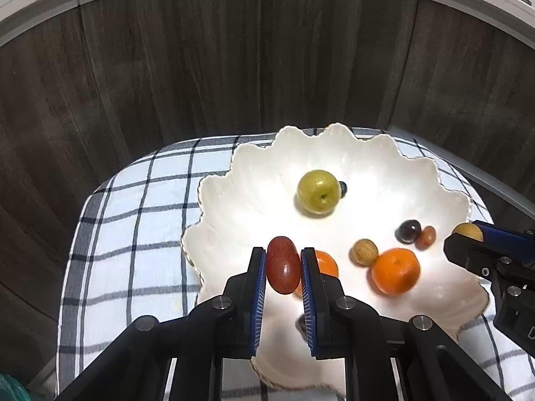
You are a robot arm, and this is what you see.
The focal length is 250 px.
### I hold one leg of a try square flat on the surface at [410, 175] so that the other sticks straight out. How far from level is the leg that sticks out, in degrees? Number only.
31

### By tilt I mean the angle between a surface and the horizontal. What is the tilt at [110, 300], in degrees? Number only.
0

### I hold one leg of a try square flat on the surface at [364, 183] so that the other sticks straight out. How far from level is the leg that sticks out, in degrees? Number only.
43

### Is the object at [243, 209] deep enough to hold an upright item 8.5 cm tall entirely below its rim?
no

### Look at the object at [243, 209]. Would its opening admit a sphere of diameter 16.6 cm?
yes

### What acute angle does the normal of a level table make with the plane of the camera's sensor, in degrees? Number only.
48

